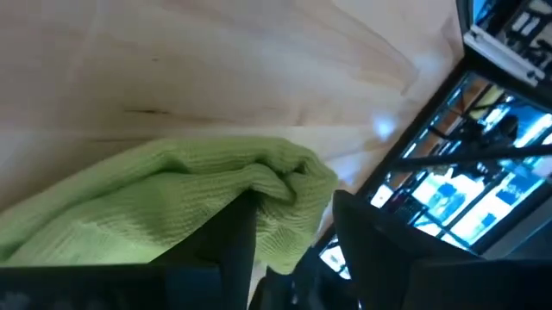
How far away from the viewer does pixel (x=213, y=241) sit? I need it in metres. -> 0.065 metres
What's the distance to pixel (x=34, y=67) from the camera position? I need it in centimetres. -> 6.9 centimetres
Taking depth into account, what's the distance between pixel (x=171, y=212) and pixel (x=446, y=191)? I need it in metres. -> 2.955 metres
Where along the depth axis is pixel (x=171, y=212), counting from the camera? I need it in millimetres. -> 99 millimetres
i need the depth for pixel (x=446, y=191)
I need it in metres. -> 2.557 metres
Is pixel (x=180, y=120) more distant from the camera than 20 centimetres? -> No
